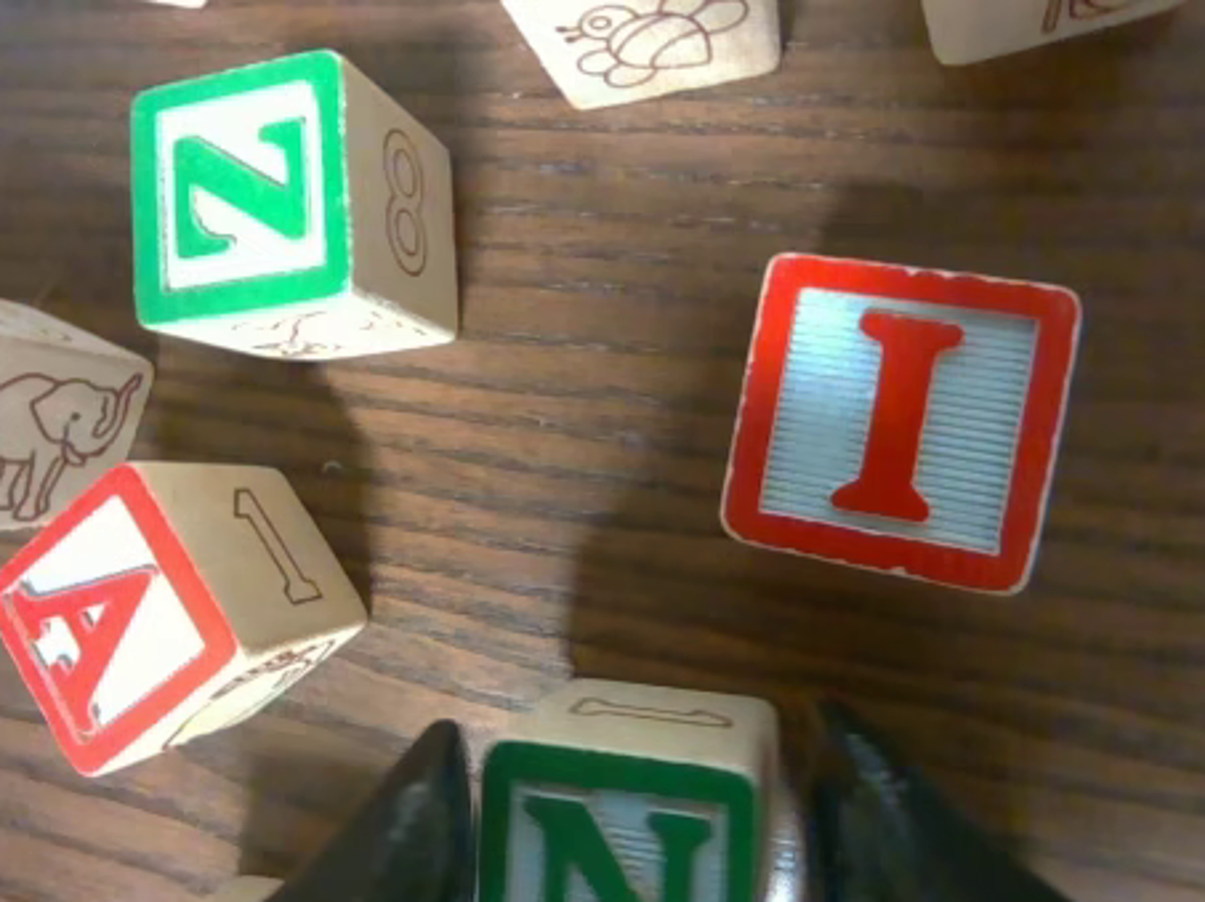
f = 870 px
The range from the camera to the wooden block at 911,360 is 3.3 inches.
The real-world width of the wooden block at 911,360 is close to 1.2 inches.
The distance of the wooden block at 911,360 from the green-faced cube at 291,171 is about 2.9 inches.
